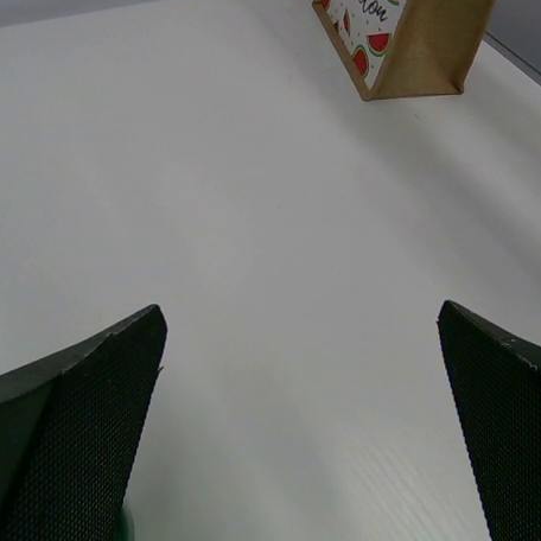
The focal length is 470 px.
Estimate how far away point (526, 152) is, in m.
0.53
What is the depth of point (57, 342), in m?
0.33
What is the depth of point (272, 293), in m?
0.38
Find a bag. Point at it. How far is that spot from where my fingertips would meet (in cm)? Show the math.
Where the fingertips would meet: at (300, 315), depth ≈ 14.9 cm
Bag: at (409, 33), depth ≈ 48.9 cm
Forward = object depth - fingertip depth = 48.9 - 14.9 = 34.0 cm
Right of the fingertips ≈ 11.1 cm
Down from the fingertips ≈ -25.8 cm
Straight-line distance = sqrt(forward^2 + right^2 + down^2) = sqrt(34.0^2 + 11.1^2 + (-25.8)^2) = 44.1 cm
